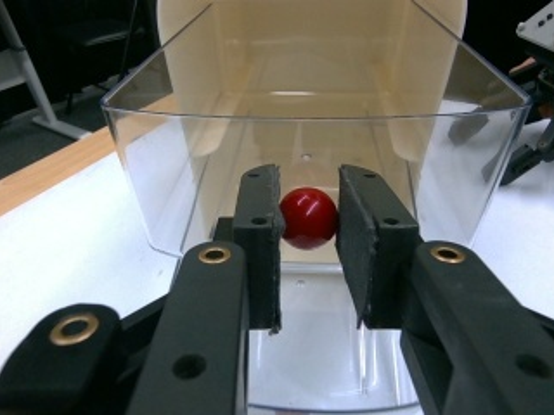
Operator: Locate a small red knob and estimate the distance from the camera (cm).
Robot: 309,217, 11.0 centimetres
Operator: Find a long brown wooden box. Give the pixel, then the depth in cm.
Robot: I can't see the long brown wooden box here.
